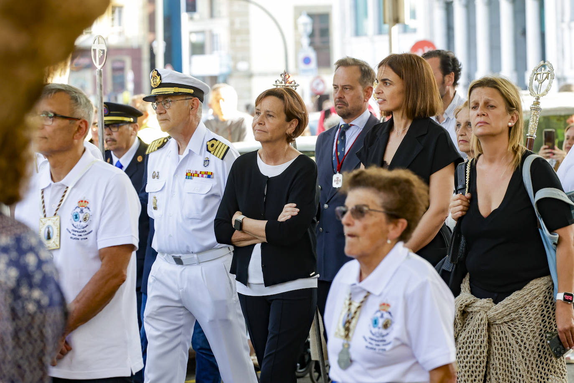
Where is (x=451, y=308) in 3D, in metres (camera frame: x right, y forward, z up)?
(0.57, 5.02, -0.41)

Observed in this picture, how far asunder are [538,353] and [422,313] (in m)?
2.09

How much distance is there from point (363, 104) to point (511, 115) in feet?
9.42

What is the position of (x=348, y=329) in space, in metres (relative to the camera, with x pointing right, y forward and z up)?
(0.21, 4.96, -0.47)

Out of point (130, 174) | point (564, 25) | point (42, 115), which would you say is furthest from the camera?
point (564, 25)

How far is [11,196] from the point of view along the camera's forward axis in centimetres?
347

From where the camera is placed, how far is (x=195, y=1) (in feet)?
140

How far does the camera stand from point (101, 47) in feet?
34.0

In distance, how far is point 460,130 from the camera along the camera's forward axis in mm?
9981

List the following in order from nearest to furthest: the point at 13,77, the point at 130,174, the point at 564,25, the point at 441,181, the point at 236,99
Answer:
the point at 13,77, the point at 441,181, the point at 130,174, the point at 236,99, the point at 564,25

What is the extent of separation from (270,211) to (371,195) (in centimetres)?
304

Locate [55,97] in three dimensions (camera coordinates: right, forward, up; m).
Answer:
(-1.03, 6.43, 0.42)

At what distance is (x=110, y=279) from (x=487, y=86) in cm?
233

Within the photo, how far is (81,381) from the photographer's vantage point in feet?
19.9

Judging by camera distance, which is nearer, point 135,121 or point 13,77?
point 13,77

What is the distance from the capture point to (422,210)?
5.33 meters

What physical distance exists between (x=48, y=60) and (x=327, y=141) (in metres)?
6.72

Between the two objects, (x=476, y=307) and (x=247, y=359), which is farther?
(x=247, y=359)

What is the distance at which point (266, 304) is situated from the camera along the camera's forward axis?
26.5 ft

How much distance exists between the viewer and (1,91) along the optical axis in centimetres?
310

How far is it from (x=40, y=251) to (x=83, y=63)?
6.92ft

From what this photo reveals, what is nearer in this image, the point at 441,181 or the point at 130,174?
the point at 441,181

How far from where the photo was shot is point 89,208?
6.26 metres
